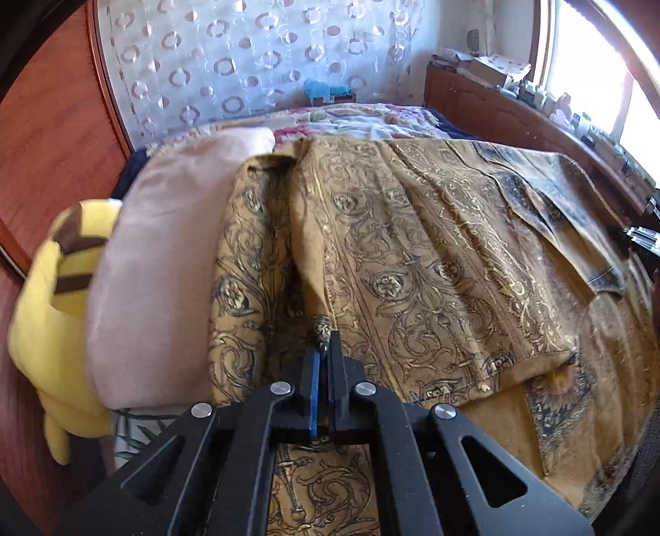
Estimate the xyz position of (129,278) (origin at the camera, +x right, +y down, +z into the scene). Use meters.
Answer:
(-0.127, 0.001, 0.132)

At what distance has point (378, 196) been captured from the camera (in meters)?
0.19

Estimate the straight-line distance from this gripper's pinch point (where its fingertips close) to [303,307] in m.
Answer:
0.02

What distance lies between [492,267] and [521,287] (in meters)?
0.03

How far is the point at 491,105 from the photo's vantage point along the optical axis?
106.8cm

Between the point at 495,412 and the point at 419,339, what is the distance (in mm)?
66

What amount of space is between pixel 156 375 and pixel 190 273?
0.202ft

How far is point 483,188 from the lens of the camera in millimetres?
205

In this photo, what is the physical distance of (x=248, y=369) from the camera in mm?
110

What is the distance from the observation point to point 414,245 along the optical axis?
170 millimetres

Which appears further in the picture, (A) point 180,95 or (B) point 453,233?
(A) point 180,95

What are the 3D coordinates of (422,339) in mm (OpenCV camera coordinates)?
(55, 35, 133)

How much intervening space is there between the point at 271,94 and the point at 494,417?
6.387 ft

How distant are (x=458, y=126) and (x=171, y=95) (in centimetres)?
206.0

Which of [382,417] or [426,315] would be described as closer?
[382,417]

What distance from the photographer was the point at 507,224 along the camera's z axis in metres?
0.18

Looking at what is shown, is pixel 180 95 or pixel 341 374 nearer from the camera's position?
pixel 341 374

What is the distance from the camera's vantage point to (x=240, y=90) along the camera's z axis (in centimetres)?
134.0

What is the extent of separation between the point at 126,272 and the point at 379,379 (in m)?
0.17

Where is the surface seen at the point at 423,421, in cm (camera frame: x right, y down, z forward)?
(3.1, 4.5, 6.6)

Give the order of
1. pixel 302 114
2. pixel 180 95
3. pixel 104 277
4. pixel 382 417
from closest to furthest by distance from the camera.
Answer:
pixel 382 417, pixel 104 277, pixel 302 114, pixel 180 95

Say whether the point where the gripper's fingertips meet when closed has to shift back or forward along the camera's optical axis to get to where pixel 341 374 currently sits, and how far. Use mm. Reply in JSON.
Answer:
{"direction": "back", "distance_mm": 44}

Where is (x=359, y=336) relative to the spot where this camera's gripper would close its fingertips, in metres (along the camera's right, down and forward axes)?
(0.019, -0.003, 0.002)

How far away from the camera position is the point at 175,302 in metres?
0.12

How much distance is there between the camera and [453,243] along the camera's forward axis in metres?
0.17

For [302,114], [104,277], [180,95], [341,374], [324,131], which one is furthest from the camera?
[180,95]

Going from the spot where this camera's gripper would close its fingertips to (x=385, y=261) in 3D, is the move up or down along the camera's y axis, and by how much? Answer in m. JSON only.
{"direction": "up", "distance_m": 0.045}
